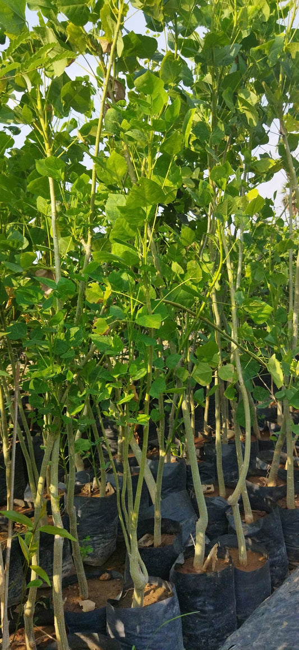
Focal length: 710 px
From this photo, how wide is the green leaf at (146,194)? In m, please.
Approx. 0.14 m
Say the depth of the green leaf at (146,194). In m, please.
Approx. 2.71 m
